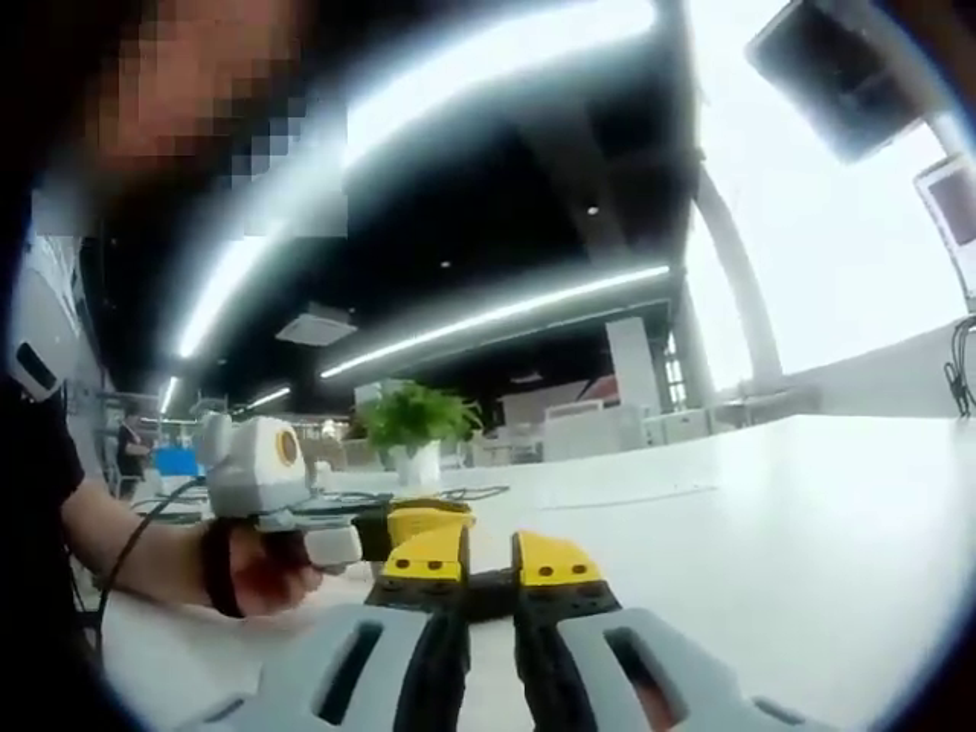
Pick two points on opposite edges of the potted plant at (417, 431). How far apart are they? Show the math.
Physical span ≈ 28.9 cm
Opposite edges: (388, 453), (462, 399)
Span in the image = √((462 - 388)² + (453 - 399)²) = 92 px
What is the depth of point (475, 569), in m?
0.28
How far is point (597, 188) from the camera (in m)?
2.39
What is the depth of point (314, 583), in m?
0.14
